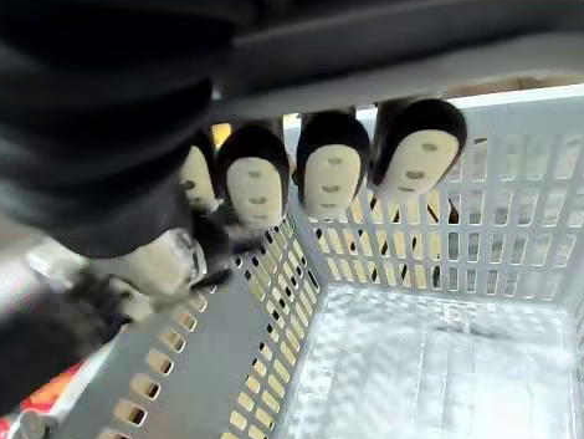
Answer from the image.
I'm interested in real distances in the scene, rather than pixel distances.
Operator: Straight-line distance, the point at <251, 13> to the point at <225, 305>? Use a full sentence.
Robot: As the crow flies, the point at <251, 13> to the point at <225, 305> is 22.4 cm.
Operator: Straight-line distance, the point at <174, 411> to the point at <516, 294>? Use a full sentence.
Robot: As the crow flies, the point at <174, 411> to the point at <516, 294> is 27.2 cm.
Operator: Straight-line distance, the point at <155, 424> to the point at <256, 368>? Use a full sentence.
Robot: As the crow flies, the point at <155, 424> to the point at <256, 368> is 10.2 cm.
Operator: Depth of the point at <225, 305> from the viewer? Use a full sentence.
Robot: The estimated depth of the point at <225, 305> from the camera is 25.7 cm.
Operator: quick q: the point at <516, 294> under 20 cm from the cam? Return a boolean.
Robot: false
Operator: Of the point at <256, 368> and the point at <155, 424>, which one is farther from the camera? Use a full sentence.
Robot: As for the point at <155, 424> and the point at <256, 368>, the farther away is the point at <256, 368>.
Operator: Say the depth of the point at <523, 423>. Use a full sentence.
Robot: Relative to the camera, the point at <523, 423> sits at a depth of 27.4 cm.
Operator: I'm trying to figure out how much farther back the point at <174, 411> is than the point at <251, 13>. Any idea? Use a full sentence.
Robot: The depth of the point at <174, 411> exceeds that of the point at <251, 13> by 15.3 cm.
